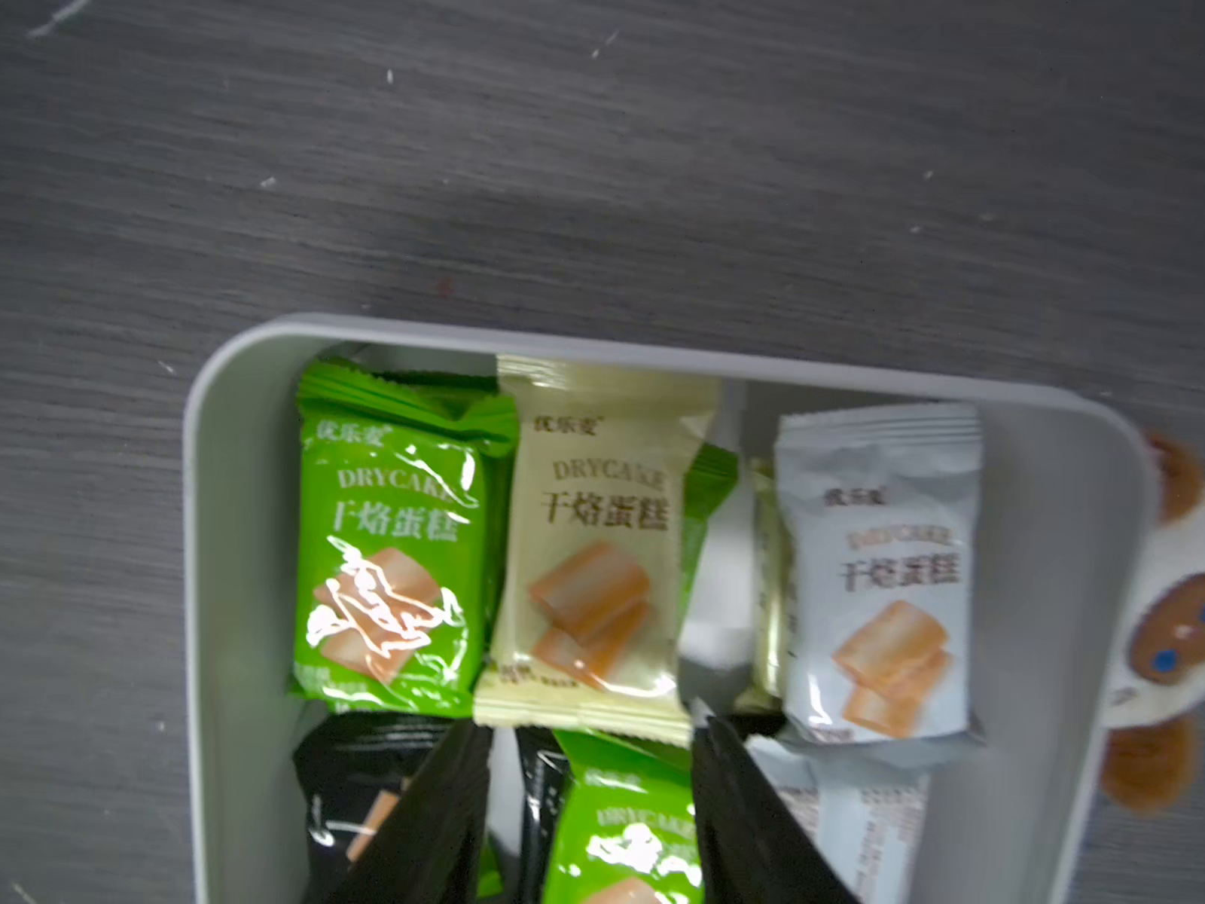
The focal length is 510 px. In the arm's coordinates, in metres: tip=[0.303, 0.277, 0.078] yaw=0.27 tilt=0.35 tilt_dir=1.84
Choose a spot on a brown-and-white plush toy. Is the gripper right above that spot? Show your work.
Brown-and-white plush toy: pixel (1192, 610)
Where the gripper would land: (608, 677)
Error right in the image ≈ 0.146 m
Error up in the image ≈ 0.013 m
Image right, in the arm's axes = (cos(yaw), sin(yaw)) = (cos(0.27), sin(0.27)) = (0.964, 0.267)
Image up, in the arm's axes = (-sin(yaw), cos(yaw)) = (-0.267, 0.964)
Move = error right * image right + error up * image up = 0.146 * (0.964, 0.267) + 0.013 * (-0.267, 0.964) = (0.137, 0.052) m
Goal = tip + move = (0.303, 0.277) + (0.137, 0.052) = (0.440, 0.329) m
Distance to move = sqrt(0.137^2 + 0.052^2) = 0.147 m
Lined up (within 0.02 m)? 0.147 >= 0.02, so no
